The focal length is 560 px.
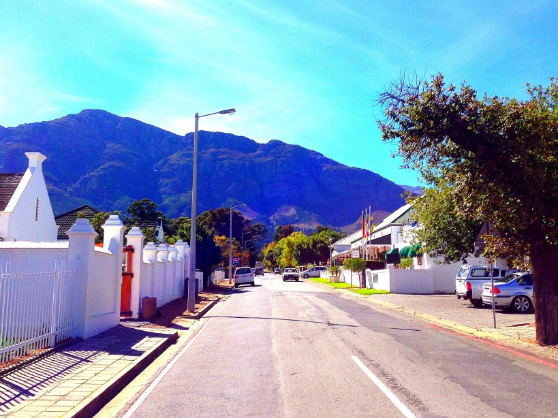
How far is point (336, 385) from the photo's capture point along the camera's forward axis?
28.0 feet

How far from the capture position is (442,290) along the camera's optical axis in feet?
119

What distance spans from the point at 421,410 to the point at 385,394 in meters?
0.92

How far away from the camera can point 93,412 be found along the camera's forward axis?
23.8 ft

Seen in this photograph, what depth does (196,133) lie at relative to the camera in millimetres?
24986

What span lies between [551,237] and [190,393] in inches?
334

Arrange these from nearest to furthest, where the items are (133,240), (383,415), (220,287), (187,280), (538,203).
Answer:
(383,415)
(538,203)
(133,240)
(187,280)
(220,287)

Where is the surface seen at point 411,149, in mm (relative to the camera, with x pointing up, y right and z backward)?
(1392, 3084, -13072)

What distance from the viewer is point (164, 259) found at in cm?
2461

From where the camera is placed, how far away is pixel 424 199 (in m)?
28.6

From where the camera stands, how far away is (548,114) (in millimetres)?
14431

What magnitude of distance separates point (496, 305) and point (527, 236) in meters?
9.92

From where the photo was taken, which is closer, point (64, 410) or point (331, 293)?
point (64, 410)

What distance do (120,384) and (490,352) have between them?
7.79m

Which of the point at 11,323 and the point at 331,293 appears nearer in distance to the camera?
the point at 11,323

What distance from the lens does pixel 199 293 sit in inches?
1475

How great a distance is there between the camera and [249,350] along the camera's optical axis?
40.9 ft

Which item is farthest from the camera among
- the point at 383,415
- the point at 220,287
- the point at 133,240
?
the point at 220,287

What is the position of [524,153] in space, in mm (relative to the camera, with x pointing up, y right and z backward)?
(1207, 5337, -12191)

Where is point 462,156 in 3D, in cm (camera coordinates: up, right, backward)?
(121, 426, -1301)

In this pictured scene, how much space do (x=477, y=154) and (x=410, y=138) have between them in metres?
1.49

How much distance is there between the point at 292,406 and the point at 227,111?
60.8 feet

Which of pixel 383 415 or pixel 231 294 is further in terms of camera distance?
pixel 231 294
